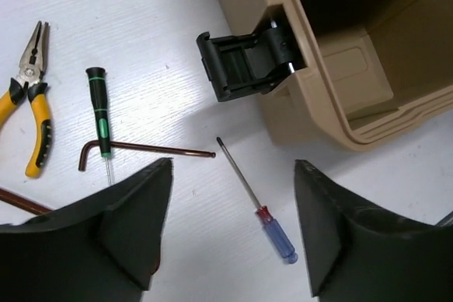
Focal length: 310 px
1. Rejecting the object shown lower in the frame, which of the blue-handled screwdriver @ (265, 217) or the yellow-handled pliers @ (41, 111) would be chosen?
The yellow-handled pliers.
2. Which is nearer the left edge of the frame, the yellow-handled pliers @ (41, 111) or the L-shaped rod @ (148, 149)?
The yellow-handled pliers.
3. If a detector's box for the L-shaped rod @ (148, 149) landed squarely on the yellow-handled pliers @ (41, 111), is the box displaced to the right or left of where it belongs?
Left.
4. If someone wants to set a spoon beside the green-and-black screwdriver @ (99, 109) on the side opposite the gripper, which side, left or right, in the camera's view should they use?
Left.
